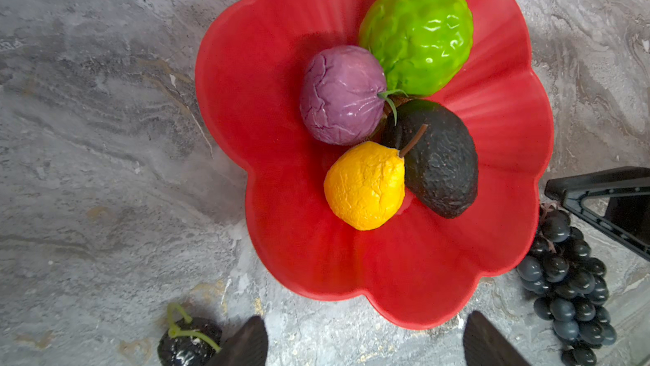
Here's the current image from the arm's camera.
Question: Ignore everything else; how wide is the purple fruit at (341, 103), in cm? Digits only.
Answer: 5.0

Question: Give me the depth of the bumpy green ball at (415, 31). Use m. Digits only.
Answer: 0.166

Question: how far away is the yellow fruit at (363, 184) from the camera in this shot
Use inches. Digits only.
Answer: 6.5

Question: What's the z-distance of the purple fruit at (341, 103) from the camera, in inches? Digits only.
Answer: 6.2

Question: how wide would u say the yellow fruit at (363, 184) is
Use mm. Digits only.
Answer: 53

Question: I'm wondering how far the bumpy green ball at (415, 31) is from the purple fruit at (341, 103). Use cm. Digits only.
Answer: 6.2

